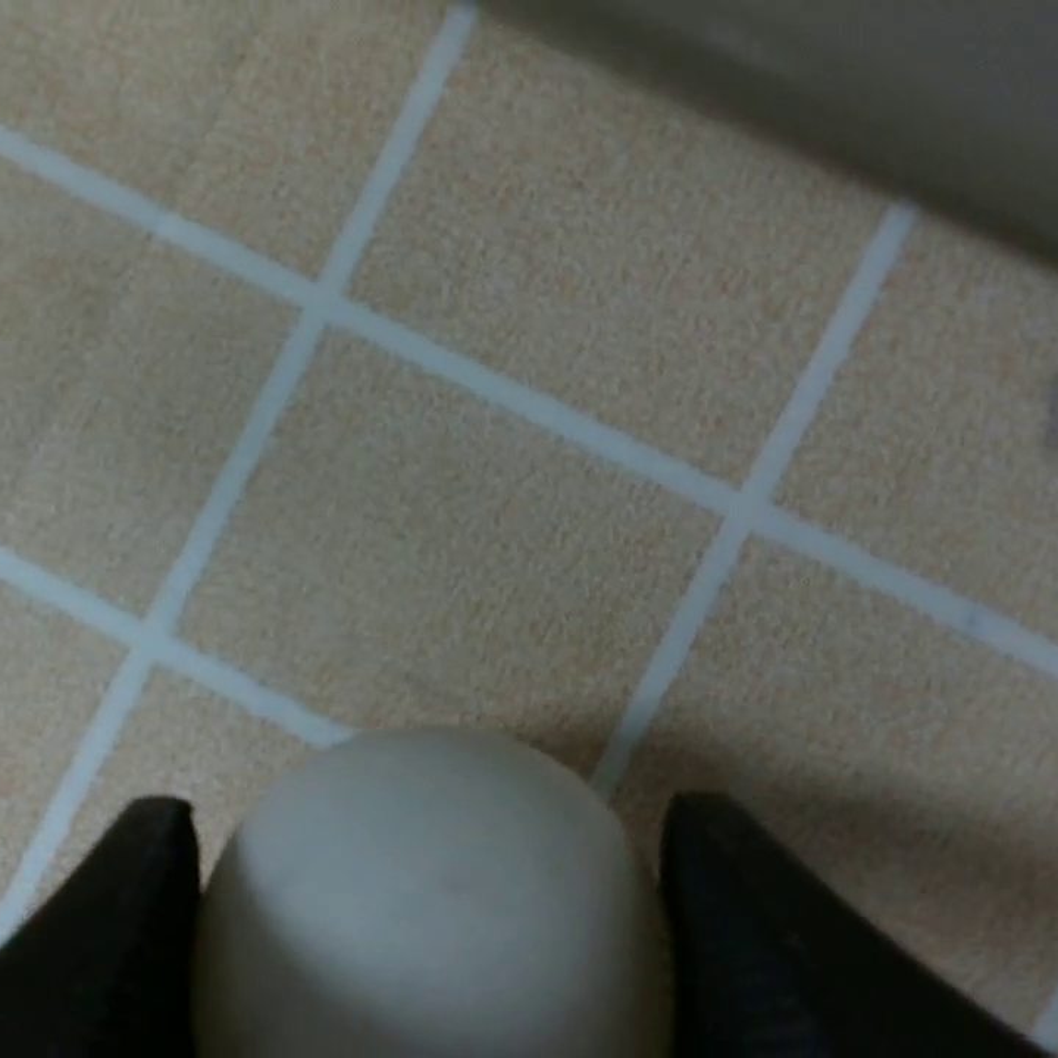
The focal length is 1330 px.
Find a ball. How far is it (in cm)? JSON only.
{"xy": [428, 920], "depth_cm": 9.6}
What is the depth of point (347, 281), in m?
0.137
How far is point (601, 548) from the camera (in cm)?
13.4
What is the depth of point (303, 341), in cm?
13.7
